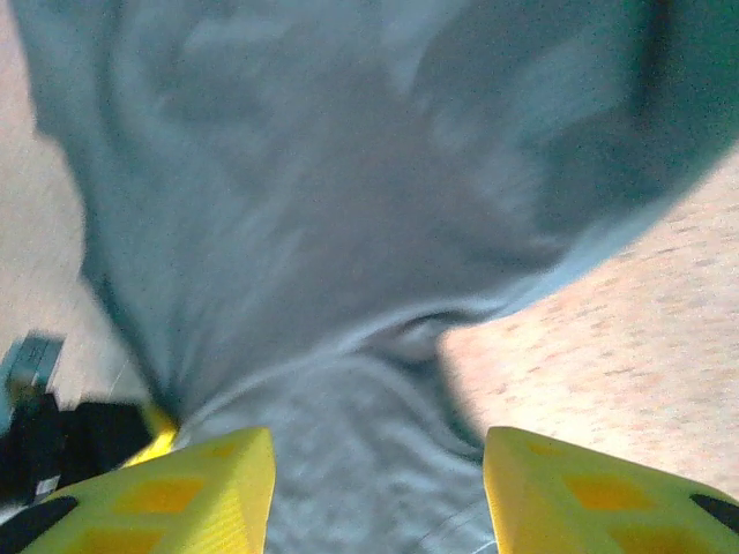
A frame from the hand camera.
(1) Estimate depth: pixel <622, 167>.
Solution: The camera sees pixel <622, 167> at a depth of 188 mm.
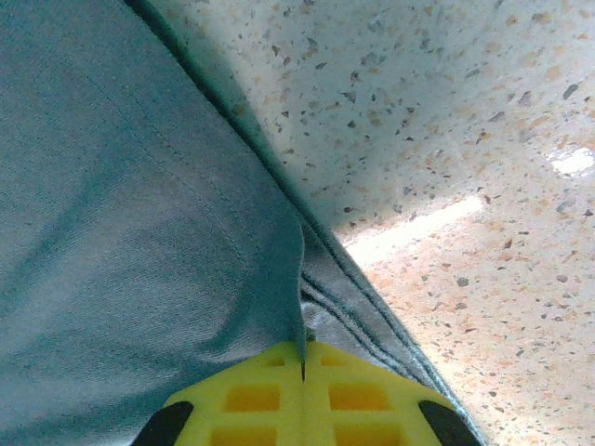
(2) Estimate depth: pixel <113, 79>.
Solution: The camera sees pixel <113, 79> at a depth of 96 mm.
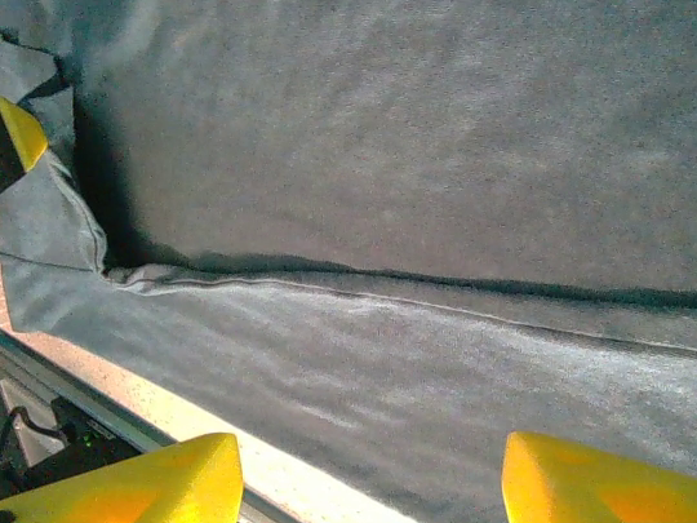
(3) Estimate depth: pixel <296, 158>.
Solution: The camera sees pixel <296, 158> at a depth of 219 mm.
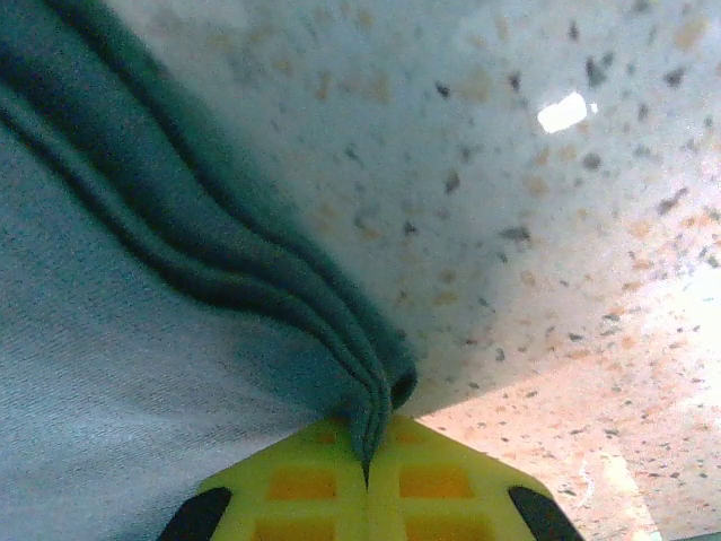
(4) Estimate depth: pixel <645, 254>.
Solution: The camera sees pixel <645, 254> at a depth of 67 mm.
